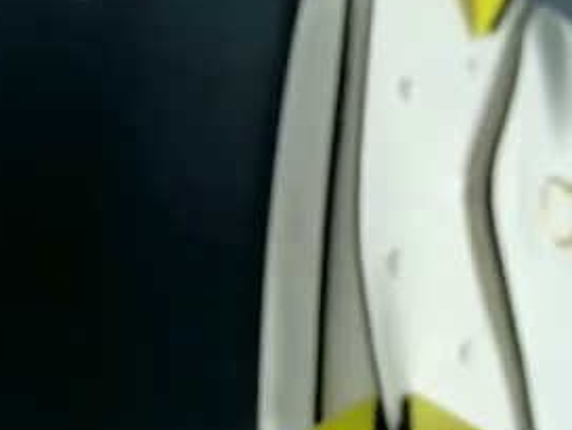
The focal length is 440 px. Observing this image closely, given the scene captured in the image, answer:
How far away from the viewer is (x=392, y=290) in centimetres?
11.0

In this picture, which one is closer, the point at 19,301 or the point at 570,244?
the point at 19,301

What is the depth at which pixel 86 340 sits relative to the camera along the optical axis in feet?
0.385

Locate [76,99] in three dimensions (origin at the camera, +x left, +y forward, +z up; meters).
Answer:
(0.066, 0.124, 0.035)

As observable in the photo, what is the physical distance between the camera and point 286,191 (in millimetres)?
149

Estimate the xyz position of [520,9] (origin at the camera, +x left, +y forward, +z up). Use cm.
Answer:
(-9.6, 15.9, 9.1)

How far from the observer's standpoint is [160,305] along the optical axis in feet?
0.419

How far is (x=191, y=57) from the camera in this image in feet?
0.464

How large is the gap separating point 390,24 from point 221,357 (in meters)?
0.113

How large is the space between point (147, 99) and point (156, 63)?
13 millimetres

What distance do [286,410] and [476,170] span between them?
0.099 metres

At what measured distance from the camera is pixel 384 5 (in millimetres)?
123

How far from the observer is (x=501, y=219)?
0.127 meters

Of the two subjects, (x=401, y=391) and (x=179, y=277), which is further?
(x=179, y=277)

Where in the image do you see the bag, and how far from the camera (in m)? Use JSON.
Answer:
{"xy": [424, 170], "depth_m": 0.122}

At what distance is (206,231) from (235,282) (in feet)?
0.060

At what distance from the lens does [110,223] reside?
0.410 feet
